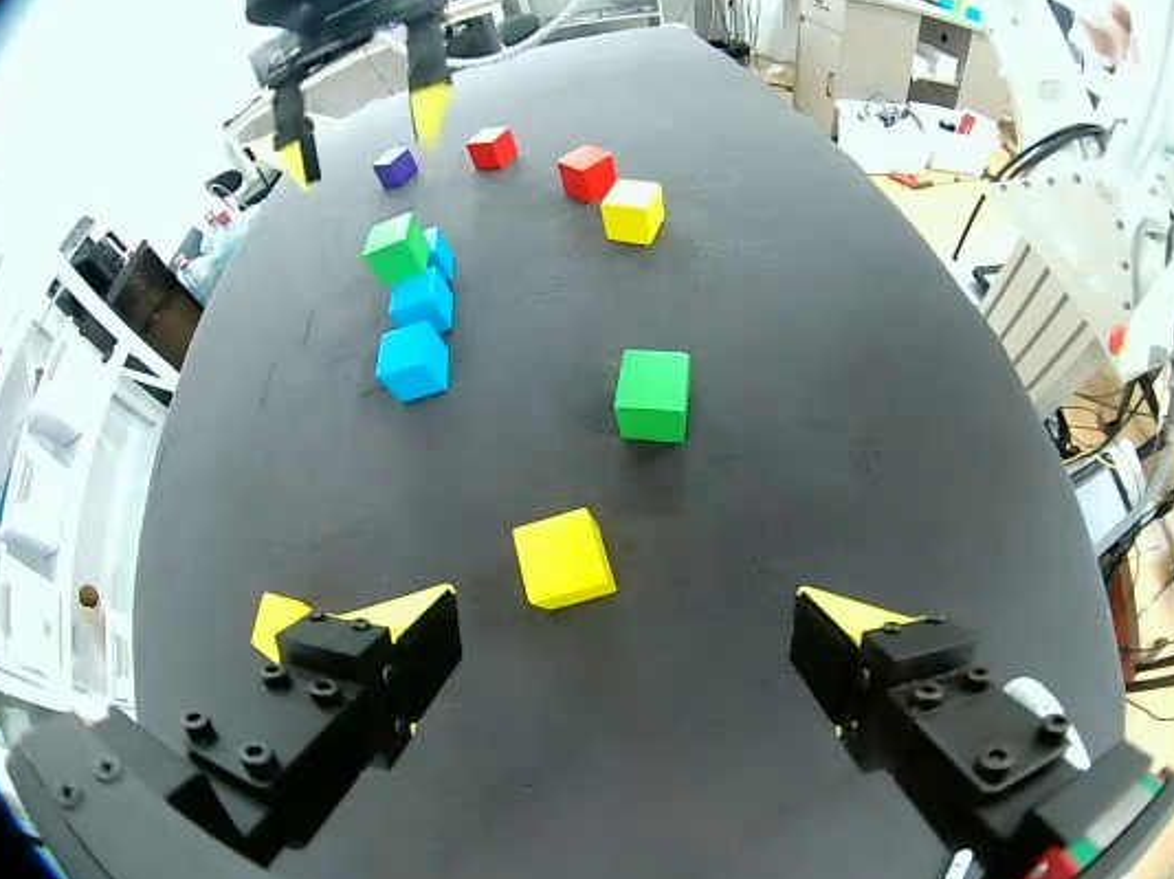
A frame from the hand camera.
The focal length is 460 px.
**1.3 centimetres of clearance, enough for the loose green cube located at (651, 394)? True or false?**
False.

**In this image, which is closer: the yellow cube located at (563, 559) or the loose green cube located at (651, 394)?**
The yellow cube.

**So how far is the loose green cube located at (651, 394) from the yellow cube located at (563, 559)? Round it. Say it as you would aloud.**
Eight centimetres.

